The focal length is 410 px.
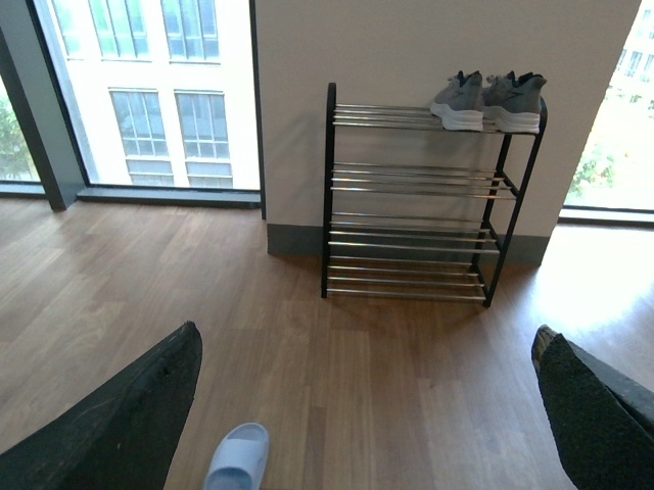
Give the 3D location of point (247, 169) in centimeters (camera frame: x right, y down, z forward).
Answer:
(-35.1, -36.0, 181.4)

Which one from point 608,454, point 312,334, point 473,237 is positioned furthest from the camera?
point 473,237

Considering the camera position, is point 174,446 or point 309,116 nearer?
point 174,446

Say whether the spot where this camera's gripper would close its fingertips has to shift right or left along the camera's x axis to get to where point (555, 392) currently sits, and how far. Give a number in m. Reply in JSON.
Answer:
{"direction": "right", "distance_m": 0.041}

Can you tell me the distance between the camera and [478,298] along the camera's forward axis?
1106 millimetres

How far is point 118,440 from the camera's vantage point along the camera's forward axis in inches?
2.64

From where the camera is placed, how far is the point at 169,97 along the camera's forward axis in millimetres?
1691

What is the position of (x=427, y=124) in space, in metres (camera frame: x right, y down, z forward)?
(0.265, -0.334, 1.069)

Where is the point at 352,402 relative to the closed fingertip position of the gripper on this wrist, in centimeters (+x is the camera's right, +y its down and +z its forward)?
(4.3, 29.1, 73.5)

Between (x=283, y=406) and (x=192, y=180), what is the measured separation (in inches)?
51.90

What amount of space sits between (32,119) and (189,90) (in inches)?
22.91

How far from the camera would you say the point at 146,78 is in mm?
1660

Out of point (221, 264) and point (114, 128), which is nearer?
point (221, 264)

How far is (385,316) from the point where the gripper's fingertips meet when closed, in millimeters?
972

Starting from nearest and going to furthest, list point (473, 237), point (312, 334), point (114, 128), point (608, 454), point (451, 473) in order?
point (608, 454)
point (451, 473)
point (312, 334)
point (473, 237)
point (114, 128)

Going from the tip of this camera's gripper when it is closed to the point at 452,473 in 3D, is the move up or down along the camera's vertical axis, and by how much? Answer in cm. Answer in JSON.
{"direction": "down", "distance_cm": 37.6}

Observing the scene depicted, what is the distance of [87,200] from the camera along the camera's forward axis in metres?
1.61

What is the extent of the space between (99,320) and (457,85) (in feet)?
3.36

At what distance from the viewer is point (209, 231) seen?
141.1 centimetres

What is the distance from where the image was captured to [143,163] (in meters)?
1.83

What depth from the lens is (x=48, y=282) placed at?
1.16m

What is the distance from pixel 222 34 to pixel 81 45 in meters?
0.57

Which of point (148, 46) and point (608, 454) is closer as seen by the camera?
point (608, 454)

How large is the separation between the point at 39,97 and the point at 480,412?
1.80m

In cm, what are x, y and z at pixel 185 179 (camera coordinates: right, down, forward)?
(-64.3, -32.7, 185.3)

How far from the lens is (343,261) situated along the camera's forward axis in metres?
1.28

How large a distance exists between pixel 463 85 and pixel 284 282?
678 mm
